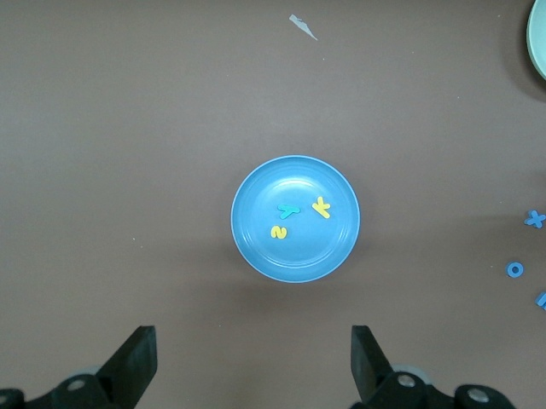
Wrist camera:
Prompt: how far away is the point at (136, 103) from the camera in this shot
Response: 52.1 cm

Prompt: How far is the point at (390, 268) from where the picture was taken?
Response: 53.7 cm

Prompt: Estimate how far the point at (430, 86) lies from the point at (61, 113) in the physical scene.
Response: 58.4 cm

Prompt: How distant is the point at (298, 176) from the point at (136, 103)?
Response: 28.2 cm

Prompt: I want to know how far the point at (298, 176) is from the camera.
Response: 51.7 cm

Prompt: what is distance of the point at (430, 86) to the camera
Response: 50.8 cm

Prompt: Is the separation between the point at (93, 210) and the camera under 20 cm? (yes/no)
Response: No

